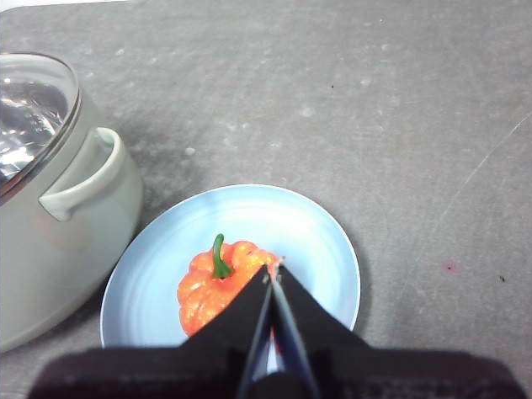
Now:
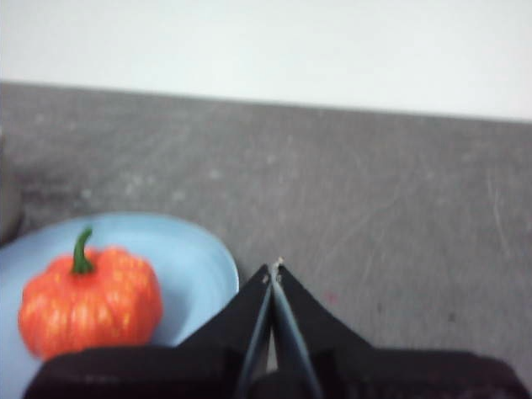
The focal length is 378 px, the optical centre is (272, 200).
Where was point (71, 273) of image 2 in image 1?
[214, 277]
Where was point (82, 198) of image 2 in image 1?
[187, 156]
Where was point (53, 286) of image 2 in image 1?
[203, 291]
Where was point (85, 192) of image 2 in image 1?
[188, 149]
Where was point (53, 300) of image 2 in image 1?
[207, 307]
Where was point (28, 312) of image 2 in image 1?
[188, 316]
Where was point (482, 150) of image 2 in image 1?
out of view
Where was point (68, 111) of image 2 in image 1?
[144, 39]
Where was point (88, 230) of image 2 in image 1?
[221, 235]
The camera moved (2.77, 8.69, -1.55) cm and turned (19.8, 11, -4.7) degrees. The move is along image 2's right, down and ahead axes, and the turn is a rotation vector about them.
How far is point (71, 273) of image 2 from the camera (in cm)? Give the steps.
Same point in image 1: (214, 277)
Lens distortion: small
Without the rotation = (214, 277) rotated by (-19.8, -11, 4.7) degrees = (107, 430)
Disparity in y = 430 - 273 = 157 px
Pixels from centre = 430 - 200 = 230 px
Depth = (focal length × move down - pixels from centre × move ahead) / disparity = (378 × 8.69 - 230 × (-1.55)) / 157 = (3284.82 - (-356.5)) / 157 = 3641.32 / 157 = 23.2 cm
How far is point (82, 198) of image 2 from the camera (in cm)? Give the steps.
Same point in image 1: (187, 156)
Lens distortion: small
Without the rotation = (187, 156) rotated by (-19.8, -11, 4.7) degrees = (102, 279)
Disparity in y = 279 - 198 = 81 px
Pixels from centre = 279 - 200 = 79 px
Depth = (focal length × move down - pixels from centre × move ahead) / disparity = (378 × 8.69 - 79 × (-1.55)) / 81 = (3284.82 - (-122.45)) / 81 = 3407.27 / 81 = 42.1 cm
